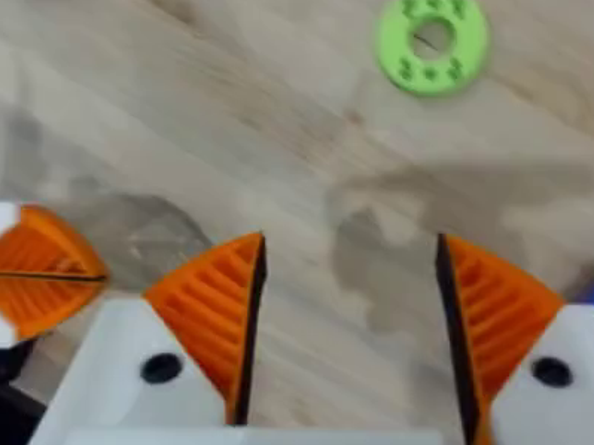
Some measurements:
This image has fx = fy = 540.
The estimated depth of the lime disc seen at 432,39 from the camera is 444mm.
The additional distance from the camera to pixel 91,122, beyond pixel 18,271, is 170mm.
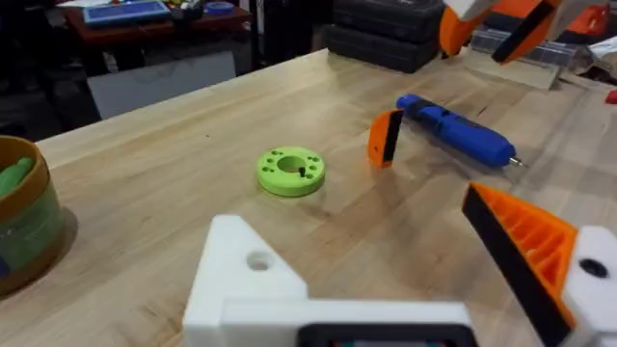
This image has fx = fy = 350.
The estimated depth of the blue screwdriver seen at 458,130 from the camera is 516mm.
The additional distance from the camera to pixel 538,85, beyond the lime-green disc seen at 291,171, is 254mm.
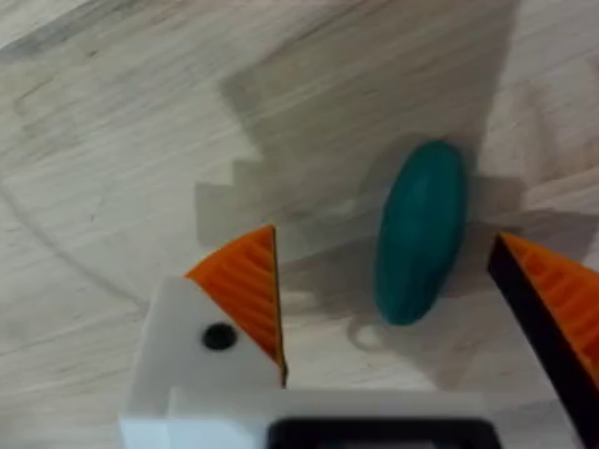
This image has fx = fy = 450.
The estimated depth of the vegetable seen at 421,231 from the camera is 182mm.
